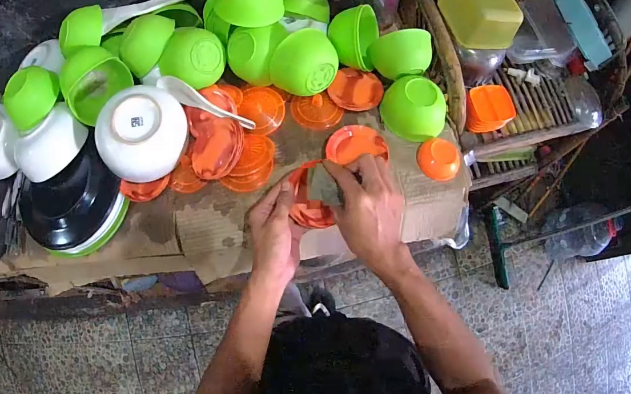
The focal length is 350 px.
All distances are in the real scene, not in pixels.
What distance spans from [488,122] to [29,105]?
763 millimetres

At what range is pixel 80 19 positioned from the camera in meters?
0.418

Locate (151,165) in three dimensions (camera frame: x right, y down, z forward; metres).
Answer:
(-0.230, -0.045, 0.455)

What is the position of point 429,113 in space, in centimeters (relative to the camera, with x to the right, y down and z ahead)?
(17.8, -12.7, 51.3)

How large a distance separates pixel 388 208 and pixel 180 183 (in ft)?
1.013

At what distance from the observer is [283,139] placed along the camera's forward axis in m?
0.549

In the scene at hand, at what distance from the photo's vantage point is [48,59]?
455mm

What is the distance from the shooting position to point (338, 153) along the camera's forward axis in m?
0.515

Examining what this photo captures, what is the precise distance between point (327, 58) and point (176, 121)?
236 millimetres

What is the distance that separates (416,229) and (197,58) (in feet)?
1.416

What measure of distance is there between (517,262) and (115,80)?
164.0 cm

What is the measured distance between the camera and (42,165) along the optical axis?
421 millimetres

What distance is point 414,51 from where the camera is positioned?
0.504m

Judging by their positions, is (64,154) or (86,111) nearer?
(64,154)

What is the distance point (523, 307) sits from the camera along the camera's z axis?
140.5 centimetres

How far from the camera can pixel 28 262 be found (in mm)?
457

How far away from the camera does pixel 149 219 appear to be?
0.479 meters

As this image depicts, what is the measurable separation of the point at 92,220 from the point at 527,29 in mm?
913

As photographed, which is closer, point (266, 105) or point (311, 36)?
point (311, 36)

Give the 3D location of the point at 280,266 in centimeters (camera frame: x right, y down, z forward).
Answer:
(-4.2, 8.7, 42.7)
